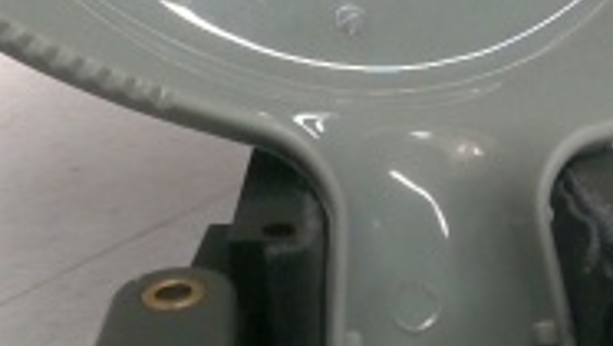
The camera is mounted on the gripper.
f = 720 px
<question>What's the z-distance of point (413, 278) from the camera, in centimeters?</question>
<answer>9.2 centimeters or so.</answer>
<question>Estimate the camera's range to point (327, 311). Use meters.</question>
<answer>Depth: 0.087 meters.</answer>
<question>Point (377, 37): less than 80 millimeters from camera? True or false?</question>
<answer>false</answer>
